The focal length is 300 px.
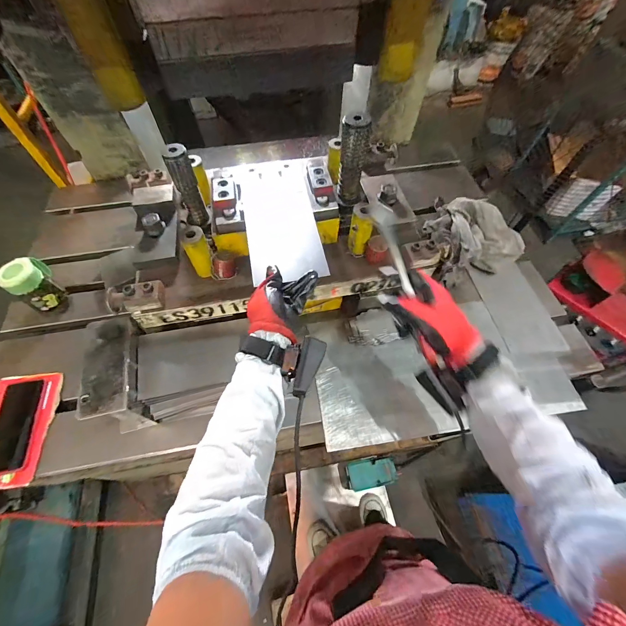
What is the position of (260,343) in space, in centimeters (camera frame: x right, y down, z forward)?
(-6.6, 3.7, 37.2)

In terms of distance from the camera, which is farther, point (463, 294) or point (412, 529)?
point (412, 529)

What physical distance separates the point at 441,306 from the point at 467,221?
49.3 centimetres

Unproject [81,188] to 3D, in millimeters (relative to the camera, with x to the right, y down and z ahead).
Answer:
(-686, -371, 870)

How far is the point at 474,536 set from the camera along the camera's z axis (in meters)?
1.27

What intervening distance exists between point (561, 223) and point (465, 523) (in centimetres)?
214.1

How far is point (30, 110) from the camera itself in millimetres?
922

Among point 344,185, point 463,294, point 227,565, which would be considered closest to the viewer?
point 227,565

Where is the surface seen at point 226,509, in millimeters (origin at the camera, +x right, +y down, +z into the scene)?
(-80, 179, 278)

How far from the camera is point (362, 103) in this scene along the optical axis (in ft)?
2.91

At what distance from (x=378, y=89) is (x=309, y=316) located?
0.68 meters

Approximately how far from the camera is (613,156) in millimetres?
1776

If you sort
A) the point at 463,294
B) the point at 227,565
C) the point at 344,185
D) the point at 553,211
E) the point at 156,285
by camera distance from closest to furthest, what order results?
the point at 227,565
the point at 156,285
the point at 344,185
the point at 463,294
the point at 553,211

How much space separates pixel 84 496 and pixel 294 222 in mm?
1484

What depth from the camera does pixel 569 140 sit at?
6.105 ft

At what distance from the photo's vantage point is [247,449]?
1.012ft

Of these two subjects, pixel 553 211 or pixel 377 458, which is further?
pixel 553 211

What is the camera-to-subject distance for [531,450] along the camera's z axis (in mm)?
331

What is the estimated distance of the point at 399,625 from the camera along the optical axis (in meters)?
0.22

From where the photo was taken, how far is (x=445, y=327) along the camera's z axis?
14.80 inches

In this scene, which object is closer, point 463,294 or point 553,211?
point 463,294

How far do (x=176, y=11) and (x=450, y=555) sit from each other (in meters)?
1.76

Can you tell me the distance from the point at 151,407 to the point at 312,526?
3.167ft
